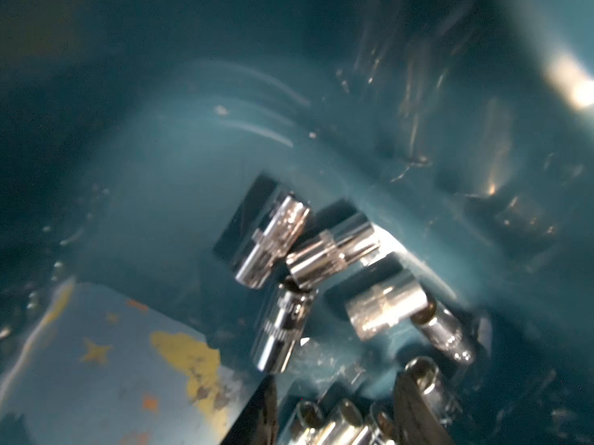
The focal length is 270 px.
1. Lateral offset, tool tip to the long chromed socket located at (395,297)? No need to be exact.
right: 2 centimetres
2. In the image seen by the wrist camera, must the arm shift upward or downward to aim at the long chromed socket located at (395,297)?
up
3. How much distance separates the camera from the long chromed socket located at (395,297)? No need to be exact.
9 centimetres
